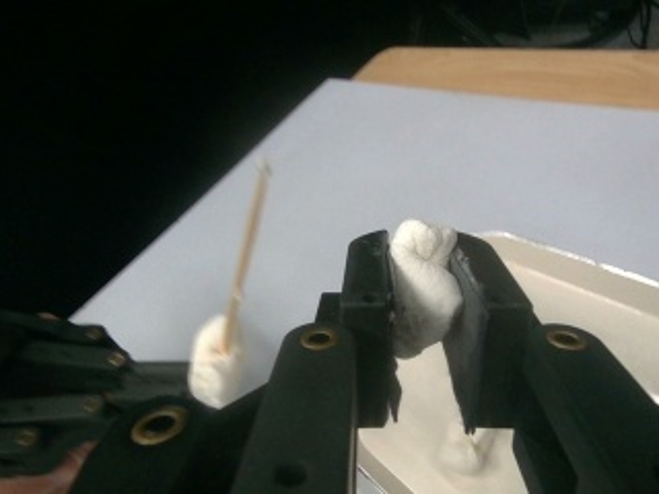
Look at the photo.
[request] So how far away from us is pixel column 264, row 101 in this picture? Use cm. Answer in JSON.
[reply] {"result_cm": 110.2}
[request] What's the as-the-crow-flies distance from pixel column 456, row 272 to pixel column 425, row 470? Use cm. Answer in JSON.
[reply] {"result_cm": 15.8}
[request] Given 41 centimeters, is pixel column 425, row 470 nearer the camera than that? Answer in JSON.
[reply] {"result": true}
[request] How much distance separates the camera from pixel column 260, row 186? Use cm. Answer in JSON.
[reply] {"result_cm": 45.3}
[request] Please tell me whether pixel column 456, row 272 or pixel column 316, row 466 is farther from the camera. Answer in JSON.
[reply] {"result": "pixel column 456, row 272"}
